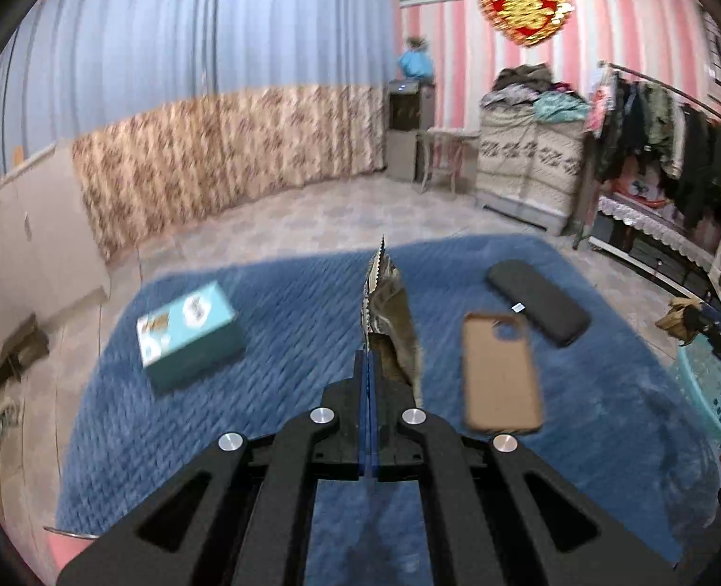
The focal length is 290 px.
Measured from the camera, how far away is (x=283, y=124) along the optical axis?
81.44 inches

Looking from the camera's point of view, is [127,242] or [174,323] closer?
[174,323]

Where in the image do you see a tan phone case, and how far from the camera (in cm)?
(502, 372), 25.4 cm

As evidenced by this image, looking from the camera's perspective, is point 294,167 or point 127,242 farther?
point 294,167

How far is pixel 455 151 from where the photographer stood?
7.272ft

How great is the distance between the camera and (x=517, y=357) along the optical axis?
0.266 metres

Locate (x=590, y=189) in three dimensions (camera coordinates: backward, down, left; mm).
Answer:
(-1513, -740, -1651)

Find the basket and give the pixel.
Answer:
[707, 388]

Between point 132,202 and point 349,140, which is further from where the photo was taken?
point 349,140

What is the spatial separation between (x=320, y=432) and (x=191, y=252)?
1829 mm

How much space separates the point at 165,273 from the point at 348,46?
7.904ft

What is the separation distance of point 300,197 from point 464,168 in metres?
1.432

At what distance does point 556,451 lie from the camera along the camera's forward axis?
17.8 cm

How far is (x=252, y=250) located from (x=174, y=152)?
1022 millimetres

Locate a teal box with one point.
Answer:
(190, 336)

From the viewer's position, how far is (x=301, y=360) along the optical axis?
278mm

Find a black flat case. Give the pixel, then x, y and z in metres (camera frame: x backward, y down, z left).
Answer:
[539, 301], at (-0.316, 0.012, -0.224)

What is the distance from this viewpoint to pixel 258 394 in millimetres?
246

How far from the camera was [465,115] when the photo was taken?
2199 millimetres

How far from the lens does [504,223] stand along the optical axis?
1834mm

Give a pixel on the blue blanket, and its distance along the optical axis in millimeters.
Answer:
[282, 318], 323 millimeters

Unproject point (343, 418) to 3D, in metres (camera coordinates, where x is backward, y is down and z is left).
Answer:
(-0.083, 0.038, 0.005)
